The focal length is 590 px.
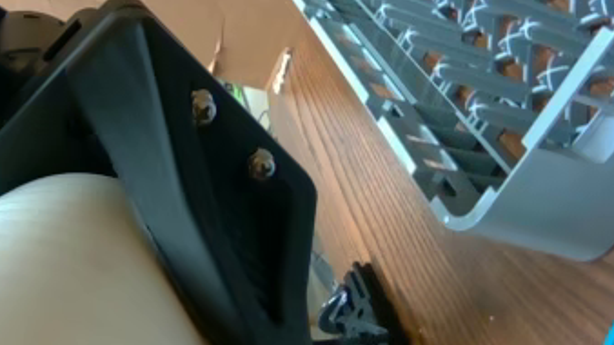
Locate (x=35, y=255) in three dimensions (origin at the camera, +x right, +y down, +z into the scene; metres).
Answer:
(-0.037, 0.011, 0.075)

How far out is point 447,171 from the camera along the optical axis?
0.412 m

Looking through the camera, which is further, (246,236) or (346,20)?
(346,20)

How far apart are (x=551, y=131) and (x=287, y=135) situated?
548mm

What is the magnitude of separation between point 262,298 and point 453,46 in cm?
39.2

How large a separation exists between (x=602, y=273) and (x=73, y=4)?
0.700 metres

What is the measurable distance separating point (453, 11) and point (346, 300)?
289 millimetres

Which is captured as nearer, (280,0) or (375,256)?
(375,256)

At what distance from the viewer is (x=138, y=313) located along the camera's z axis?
0.076 metres

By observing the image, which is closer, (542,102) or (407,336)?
(542,102)

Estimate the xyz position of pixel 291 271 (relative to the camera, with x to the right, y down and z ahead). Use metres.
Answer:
(-0.003, 0.020, 0.119)

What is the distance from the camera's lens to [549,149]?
32.5cm

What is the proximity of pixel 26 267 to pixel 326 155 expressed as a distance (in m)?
0.668

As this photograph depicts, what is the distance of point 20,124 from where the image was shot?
0.118m

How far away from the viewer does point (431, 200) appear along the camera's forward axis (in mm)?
388

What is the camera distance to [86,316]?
0.224ft

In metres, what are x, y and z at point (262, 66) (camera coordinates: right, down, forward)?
(-0.071, -0.161, 0.918)

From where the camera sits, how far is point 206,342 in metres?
0.090

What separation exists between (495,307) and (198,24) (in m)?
0.591

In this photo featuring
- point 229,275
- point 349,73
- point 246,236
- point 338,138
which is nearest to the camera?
point 229,275

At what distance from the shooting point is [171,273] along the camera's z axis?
0.309ft

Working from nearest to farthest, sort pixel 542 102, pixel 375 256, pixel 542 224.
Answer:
1. pixel 542 224
2. pixel 542 102
3. pixel 375 256

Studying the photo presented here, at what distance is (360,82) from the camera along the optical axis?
19.38 inches
